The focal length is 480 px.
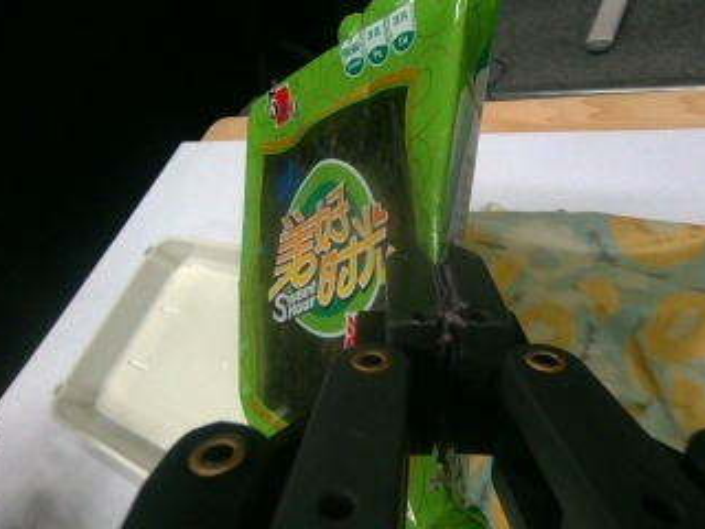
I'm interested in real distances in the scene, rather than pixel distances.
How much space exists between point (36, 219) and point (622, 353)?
1121mm

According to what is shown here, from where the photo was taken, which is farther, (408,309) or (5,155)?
(5,155)

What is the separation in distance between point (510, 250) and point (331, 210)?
11.7 centimetres

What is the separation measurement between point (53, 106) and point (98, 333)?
796mm

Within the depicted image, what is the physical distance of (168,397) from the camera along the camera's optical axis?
1.506 feet

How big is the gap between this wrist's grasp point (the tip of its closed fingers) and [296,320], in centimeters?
7.0

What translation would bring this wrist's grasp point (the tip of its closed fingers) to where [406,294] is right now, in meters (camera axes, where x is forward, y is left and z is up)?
(-0.025, 0.006, 0.001)

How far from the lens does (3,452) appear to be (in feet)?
1.762

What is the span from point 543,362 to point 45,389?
62.9 centimetres

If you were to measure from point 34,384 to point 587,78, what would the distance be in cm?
142.3

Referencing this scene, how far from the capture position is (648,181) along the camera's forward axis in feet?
1.110

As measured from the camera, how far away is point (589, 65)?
1.320m

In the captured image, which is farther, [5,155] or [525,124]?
[5,155]

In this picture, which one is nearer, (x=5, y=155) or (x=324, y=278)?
(x=324, y=278)

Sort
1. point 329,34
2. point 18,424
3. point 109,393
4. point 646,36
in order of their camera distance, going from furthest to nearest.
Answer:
1. point 329,34
2. point 646,36
3. point 18,424
4. point 109,393

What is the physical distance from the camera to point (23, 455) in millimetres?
518

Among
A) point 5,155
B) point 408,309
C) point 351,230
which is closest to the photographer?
point 408,309

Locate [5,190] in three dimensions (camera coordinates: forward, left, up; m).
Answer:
(0.987, 0.685, 0.146)

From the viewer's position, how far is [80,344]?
22.65 inches

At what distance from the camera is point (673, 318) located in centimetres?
24.5

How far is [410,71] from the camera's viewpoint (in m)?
0.118

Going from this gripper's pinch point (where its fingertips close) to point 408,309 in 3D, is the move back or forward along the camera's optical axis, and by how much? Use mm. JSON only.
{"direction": "back", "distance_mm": 29}

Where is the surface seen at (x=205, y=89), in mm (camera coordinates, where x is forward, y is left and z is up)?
(1436, 428, 516)

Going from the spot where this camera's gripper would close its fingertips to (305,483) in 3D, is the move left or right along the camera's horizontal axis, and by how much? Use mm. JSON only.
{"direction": "left", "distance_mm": 21}

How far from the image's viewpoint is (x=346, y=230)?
148 mm

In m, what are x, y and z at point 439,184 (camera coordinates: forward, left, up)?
(0.102, -0.019, 0.017)

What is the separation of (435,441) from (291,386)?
9.4cm
